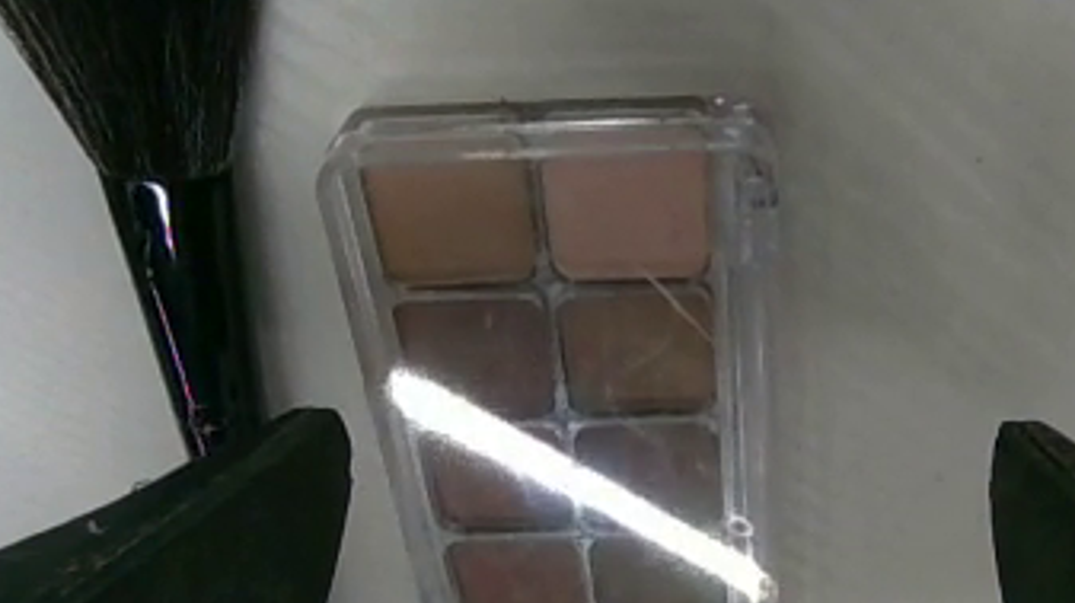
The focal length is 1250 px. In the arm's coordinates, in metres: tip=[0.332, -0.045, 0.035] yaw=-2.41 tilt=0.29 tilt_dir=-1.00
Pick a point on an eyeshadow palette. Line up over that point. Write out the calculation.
Eyeshadow palette: at (553, 263)
Spot straight below the gripper: (661, 358)
Offset right in the picture ≈ -0.012 m
Offset up in the picture ≈ 0.015 m
Picture right, in the arm's axes = (cos(yaw), sin(yaw)) = (cos(-2.41), sin(-2.41)) = (-0.744, -0.668)
Picture up, in the arm's axes = (-sin(yaw), cos(yaw)) = (0.668, -0.744)
Move = offset right × picture right + offset up × picture up = -0.012 × (-0.744, -0.668) + 0.015 × (0.668, -0.744) = (0.019, -0.003) m
Target = tip + move = (0.332, -0.045) + (0.019, -0.003) = (0.351, -0.048) m
Distance to move = √(0.019² + (-0.003)²) = 0.019 m
Lined up already (within 0.02 m)? 0.019 < 0.02, so yes
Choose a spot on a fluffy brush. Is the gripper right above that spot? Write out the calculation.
Fluffy brush: at (129, 4)
Spot straight below the gripper: (661, 358)
Offset right in the picture ≈ -0.053 m
Offset up in the picture ≈ 0.052 m
Picture right, in the arm's axes = (cos(yaw), sin(yaw)) = (cos(-2.41), sin(-2.41)) = (-0.744, -0.668)
Picture up, in the arm's axes = (-sin(yaw), cos(yaw)) = (0.668, -0.744)
Move = offset right × picture right + offset up × picture up = -0.053 × (-0.744, -0.668) + 0.052 × (0.668, -0.744) = (0.074, -0.003) m
Target = tip + move = (0.332, -0.045) + (0.074, -0.003) = (0.406, -0.048) m
Distance to move = √(0.074² + (-0.003)²) = 0.074 m
Lined up (within 0.02 m)? 0.074 ≥ 0.02, so no
